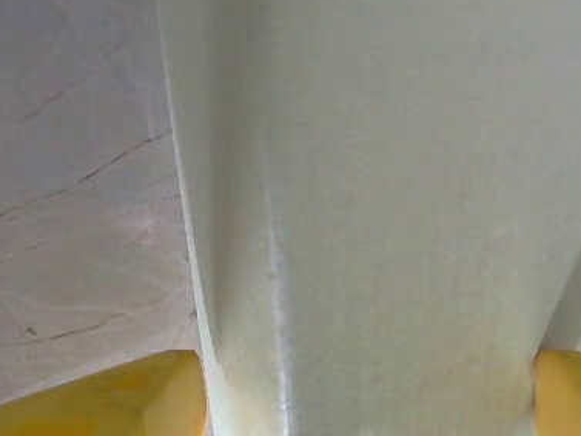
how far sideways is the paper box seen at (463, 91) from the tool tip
About 1.1 cm right.
